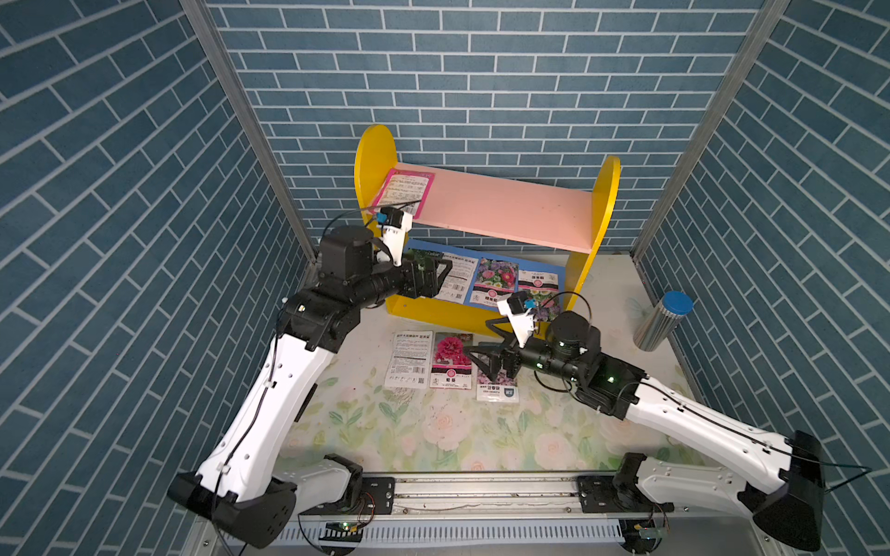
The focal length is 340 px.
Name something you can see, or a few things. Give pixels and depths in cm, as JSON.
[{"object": "silver canister blue lid", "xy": [655, 331], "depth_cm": 92.1}]
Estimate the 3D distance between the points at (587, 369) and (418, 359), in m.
0.551
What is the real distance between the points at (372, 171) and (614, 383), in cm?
59.0
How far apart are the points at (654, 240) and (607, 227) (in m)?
0.677
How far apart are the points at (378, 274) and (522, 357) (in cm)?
28.6
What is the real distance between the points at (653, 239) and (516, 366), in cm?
87.0
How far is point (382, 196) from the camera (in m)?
0.773
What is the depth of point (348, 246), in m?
0.442
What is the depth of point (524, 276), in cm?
97.7
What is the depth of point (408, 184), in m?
0.802
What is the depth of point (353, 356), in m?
0.973
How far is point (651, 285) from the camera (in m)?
1.207
